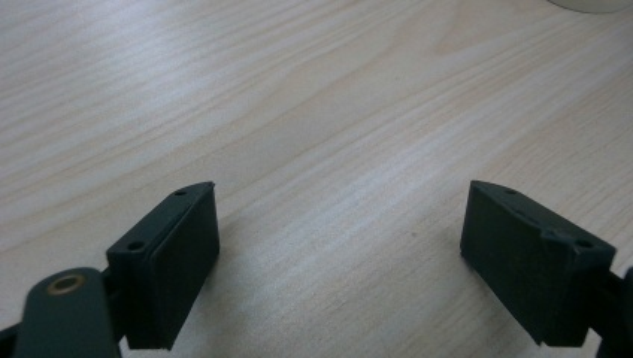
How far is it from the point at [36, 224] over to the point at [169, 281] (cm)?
That's roughly 7.8 centimetres.
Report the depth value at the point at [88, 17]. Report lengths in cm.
Estimated at 15.6 centimetres.
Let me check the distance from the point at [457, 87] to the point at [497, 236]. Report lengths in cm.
Best guess: 8.6 centimetres.
